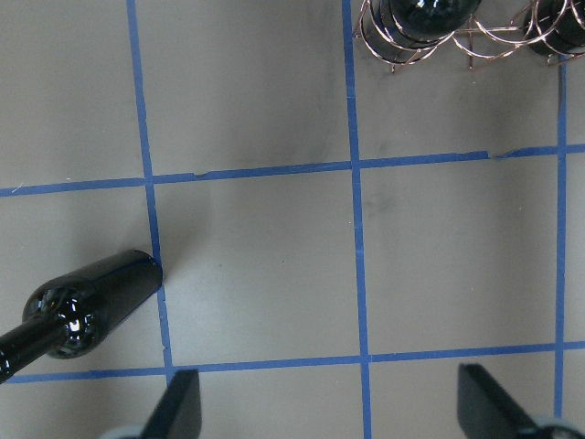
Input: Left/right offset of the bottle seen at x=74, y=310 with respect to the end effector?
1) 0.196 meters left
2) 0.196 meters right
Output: 1)
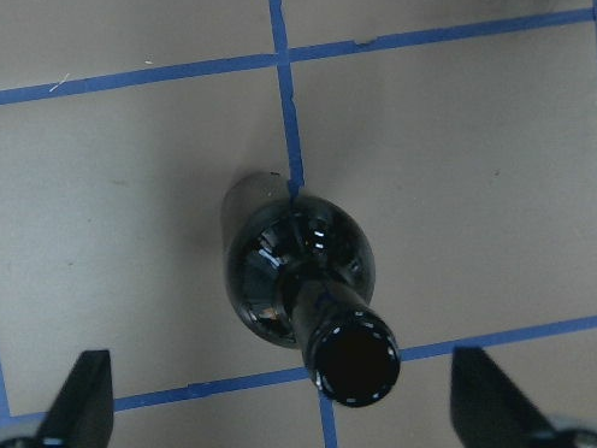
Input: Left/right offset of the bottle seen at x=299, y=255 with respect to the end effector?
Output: 0.015 meters right
